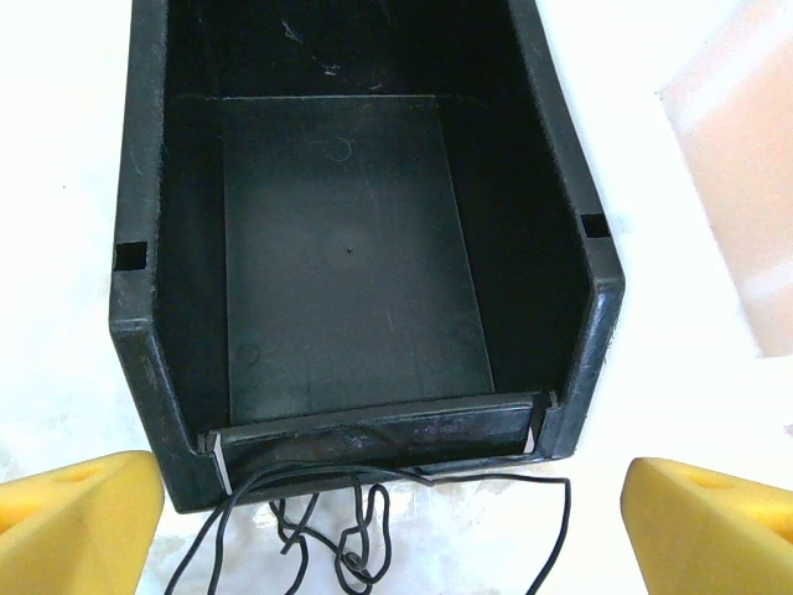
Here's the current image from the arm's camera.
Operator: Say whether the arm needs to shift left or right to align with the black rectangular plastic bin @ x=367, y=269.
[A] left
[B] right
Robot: A
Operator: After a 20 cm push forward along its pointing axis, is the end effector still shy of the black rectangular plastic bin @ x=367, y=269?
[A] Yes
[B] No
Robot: B
